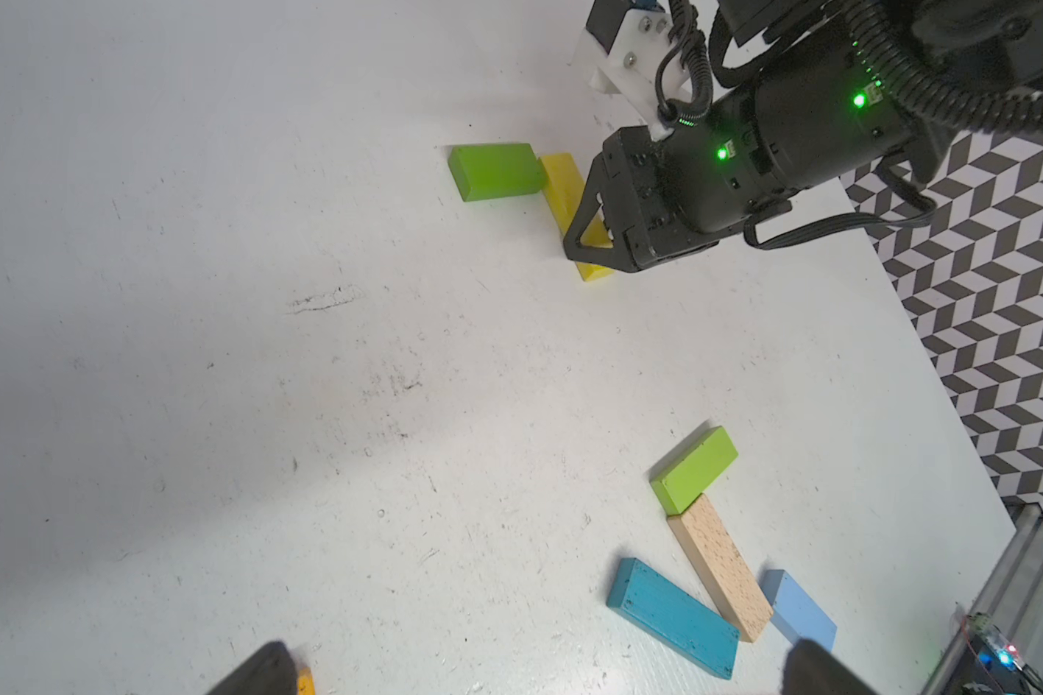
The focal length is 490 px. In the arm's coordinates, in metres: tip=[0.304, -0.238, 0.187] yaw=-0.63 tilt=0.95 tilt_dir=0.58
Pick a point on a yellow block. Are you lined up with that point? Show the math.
Yellow block: pixel (563, 187)
Going straight down, the gripper lands at: (359, 617)
Offset right in the image ~ 0.108 m
Offset up in the image ~ 0.261 m
Image right, in the arm's axes = (cos(yaw), sin(yaw)) = (cos(-0.63), sin(-0.63)) = (0.808, -0.589)
Image up, in the arm's axes = (-sin(yaw), cos(yaw)) = (0.589, 0.808)
Move = offset right * image right + offset up * image up = 0.108 * (0.808, -0.589) + 0.261 * (0.589, 0.808) = (0.241, 0.147) m
Goal = tip + move = (0.304, -0.238) + (0.241, 0.147) = (0.545, -0.091) m
Distance to move = sqrt(0.241**2 + 0.147**2) = 0.282 m
Lined up (within 0.02 m)? 0.282 >= 0.02, so no
